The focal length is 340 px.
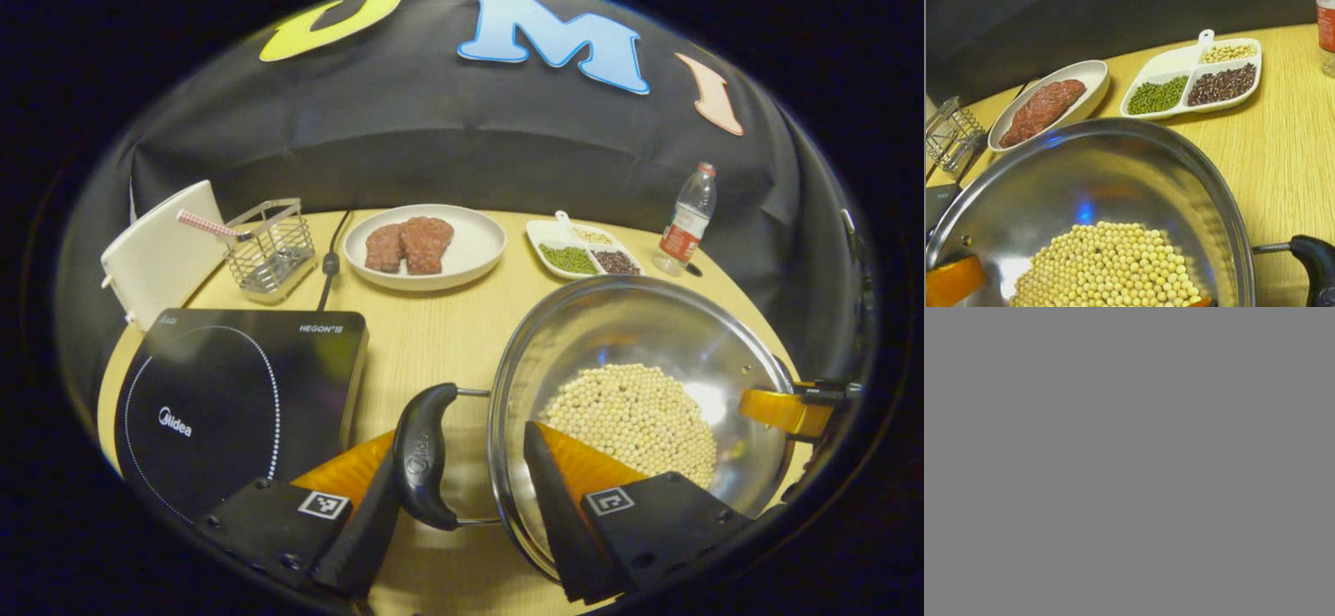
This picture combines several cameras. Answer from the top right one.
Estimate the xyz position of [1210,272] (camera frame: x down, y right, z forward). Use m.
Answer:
(0.072, 0.038, 0.162)

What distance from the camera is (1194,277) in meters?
0.174

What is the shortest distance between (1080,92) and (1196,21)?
208 mm

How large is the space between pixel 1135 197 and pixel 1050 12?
1.517 feet

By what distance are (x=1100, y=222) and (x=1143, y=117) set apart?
14.0 cm

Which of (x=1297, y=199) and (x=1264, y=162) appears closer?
(x=1297, y=199)

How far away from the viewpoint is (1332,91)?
0.858ft

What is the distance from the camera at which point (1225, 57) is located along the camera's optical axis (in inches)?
14.62

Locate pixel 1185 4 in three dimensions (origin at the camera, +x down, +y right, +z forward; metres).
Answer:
(-0.250, 0.060, 0.445)

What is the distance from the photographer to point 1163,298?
0.178 meters

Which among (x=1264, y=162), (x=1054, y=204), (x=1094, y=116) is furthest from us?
(x=1094, y=116)

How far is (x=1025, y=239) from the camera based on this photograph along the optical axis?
0.270m

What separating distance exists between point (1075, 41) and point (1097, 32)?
0.161 feet

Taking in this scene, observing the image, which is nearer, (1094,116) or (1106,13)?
(1094,116)

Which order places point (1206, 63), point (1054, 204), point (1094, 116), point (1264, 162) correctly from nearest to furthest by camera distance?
point (1264, 162) < point (1054, 204) < point (1206, 63) < point (1094, 116)

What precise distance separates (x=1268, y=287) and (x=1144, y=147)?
11.7 cm

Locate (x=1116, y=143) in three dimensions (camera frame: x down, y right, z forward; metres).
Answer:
(-0.007, -0.010, 0.218)

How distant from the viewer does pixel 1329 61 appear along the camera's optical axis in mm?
268

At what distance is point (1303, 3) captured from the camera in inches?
14.64

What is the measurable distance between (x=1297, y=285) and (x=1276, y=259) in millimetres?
23

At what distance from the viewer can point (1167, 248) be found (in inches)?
7.94

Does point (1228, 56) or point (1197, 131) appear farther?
point (1228, 56)

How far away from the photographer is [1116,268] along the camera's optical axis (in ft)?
0.696
